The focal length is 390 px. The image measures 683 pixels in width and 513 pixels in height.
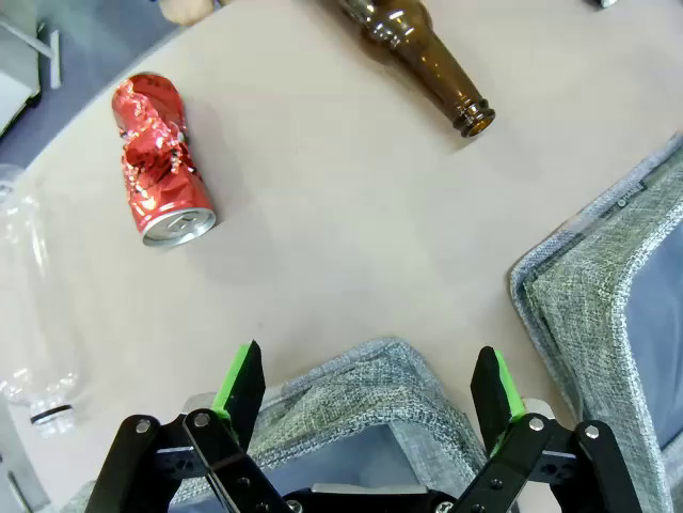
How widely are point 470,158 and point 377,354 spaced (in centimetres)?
13.9

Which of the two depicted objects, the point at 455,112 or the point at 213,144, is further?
the point at 213,144

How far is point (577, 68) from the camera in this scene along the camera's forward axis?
0.229 m

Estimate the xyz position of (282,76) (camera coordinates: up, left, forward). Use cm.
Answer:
(13.8, 4.4, 26.3)

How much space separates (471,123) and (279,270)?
153mm

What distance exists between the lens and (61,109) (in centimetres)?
114.6

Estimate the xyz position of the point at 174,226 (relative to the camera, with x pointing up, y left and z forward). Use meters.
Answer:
(0.024, 0.113, 0.244)

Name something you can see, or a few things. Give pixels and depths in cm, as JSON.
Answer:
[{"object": "red can", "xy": [161, 160], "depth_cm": 22.8}]

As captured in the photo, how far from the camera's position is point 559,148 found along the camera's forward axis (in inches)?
9.00

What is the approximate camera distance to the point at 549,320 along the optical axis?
176mm

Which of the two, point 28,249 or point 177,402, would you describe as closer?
point 177,402

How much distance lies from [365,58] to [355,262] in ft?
0.486

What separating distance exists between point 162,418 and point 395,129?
10.61 inches

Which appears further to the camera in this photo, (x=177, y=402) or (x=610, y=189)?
(x=177, y=402)

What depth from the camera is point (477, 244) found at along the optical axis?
23.4 cm

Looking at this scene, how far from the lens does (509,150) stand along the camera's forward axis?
234mm

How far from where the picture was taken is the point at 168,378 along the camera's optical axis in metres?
0.258

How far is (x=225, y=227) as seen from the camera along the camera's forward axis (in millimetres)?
259
